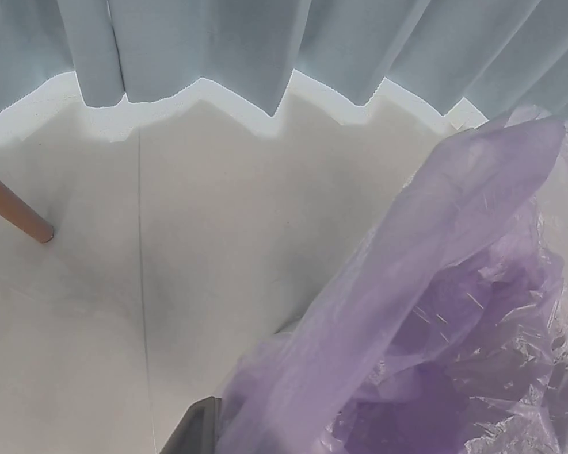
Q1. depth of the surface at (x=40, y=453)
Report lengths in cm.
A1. 20.5 cm

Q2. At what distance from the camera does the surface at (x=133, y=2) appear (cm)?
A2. 25.8 cm

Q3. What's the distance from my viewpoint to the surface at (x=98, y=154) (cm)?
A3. 37.0 cm

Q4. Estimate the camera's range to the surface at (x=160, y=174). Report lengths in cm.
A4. 38.7 cm

